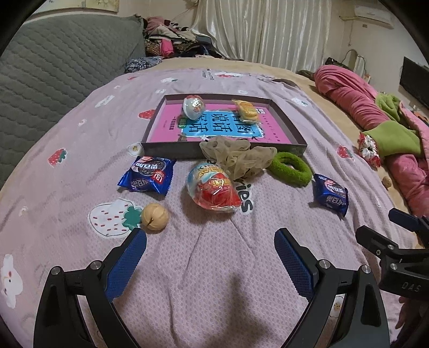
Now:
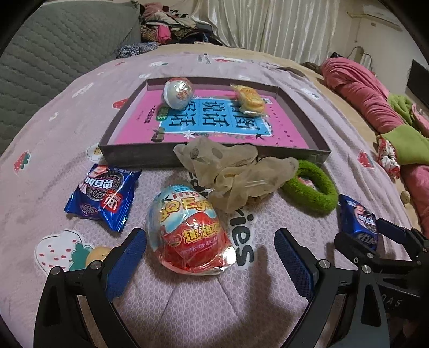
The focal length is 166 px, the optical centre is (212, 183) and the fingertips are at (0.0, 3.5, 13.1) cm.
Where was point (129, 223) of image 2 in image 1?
[170, 191]
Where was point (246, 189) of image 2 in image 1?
[244, 164]
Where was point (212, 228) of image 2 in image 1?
[227, 181]
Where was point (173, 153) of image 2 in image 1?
[198, 147]
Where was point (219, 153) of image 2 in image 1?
[228, 144]
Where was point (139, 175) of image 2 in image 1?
[175, 162]
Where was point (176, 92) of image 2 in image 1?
[193, 107]
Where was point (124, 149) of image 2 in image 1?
[161, 145]
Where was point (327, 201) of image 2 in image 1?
[302, 176]
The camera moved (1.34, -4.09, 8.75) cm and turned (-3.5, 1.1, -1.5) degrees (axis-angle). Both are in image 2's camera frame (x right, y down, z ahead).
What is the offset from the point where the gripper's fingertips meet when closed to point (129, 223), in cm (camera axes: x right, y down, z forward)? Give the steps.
Match in image 1: (170, 191)
Lens distortion: too large to triangulate
Estimated depth ≈ 13.5 cm
Right of the camera ≈ -7.5 cm
Down from the camera ≈ 3.6 cm
Offset = (right, down, depth) − fingertips = (-7.5, 3.6, 13.5) − (0.0, 3.5, 13.1) = (-7.5, 0.1, 0.4) cm
If I closed now, would that point be between the fingertips? no
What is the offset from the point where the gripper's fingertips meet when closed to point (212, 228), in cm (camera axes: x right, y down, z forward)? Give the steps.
Match in image 1: (227, 181)
Lens distortion: small
Corrected for the turn = (227, 181) rotated by (3.5, -1.1, 1.5) degrees = (224, 171)
Parallax in y = 171 − 228 = -57 px
Pixels from centre = 171 − 183 = -12 px
Depth = (focal length × move down − pixels from centre × move ahead) ÷ parallax = (166 × (-4.09) − (-12) × 8.75) ÷ (-57) = (-678.94 − (-105)) ÷ (-57) = -573.94 ÷ (-57) = 10.1 cm
Right of the camera = (x − centre x) × depth ÷ focal length = (212 − 212) × 10.1 ÷ 166 = 0.0 cm
Down from the camera = (y − centre y) × depth ÷ focal length = (228 − 183) × 10.1 ÷ 166 = 2.7 cm
Offset = (right, down, depth) − fingertips = (0.0, 2.7, 10.1) − (0.0, 3.5, 13.1) = (0.0, -0.8, -3.0) cm
If I closed now, would that point be between the fingertips? maybe
